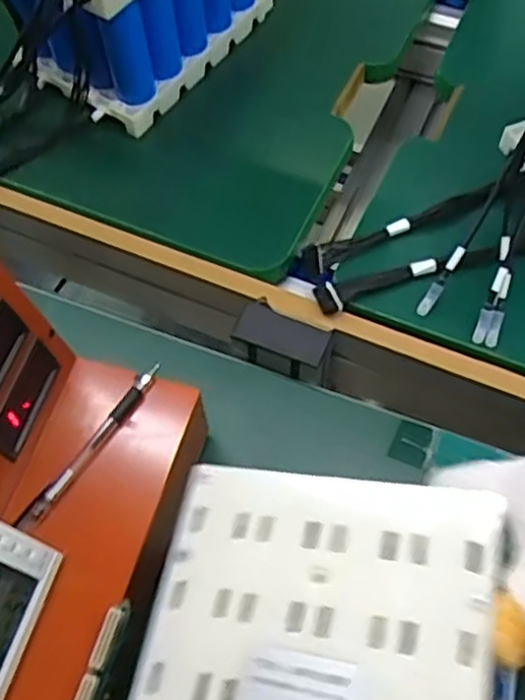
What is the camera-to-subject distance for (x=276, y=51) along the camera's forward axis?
0.83 metres

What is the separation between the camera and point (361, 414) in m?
0.62

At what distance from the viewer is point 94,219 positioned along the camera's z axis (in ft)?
2.26

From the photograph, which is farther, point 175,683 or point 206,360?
point 206,360

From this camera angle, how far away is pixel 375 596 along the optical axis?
1.219 ft

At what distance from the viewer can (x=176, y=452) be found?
0.54m

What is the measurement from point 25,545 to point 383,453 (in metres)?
0.29

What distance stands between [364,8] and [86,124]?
0.38 meters

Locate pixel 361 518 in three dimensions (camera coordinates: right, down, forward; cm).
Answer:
(5.2, 8.9, 39.3)

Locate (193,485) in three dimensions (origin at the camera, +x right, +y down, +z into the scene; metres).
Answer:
(-0.041, 0.081, 0.440)

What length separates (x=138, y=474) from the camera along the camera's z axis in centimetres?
52.3

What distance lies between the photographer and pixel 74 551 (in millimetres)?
489

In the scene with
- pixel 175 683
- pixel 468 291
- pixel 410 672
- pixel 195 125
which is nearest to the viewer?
pixel 410 672

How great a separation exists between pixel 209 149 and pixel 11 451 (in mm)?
392

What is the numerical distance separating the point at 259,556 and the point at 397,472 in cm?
22.6

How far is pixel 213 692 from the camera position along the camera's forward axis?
375mm

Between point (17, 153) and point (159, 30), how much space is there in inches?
7.32

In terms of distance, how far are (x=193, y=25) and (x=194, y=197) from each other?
0.565 ft

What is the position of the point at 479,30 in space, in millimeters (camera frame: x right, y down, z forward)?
(256, -376, 856)

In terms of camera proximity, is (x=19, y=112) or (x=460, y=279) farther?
(x=19, y=112)

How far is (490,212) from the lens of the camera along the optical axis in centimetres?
67.3

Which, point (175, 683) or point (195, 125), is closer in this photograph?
point (175, 683)

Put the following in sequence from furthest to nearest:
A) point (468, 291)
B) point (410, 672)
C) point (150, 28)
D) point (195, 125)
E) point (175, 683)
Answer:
point (195, 125), point (150, 28), point (468, 291), point (175, 683), point (410, 672)
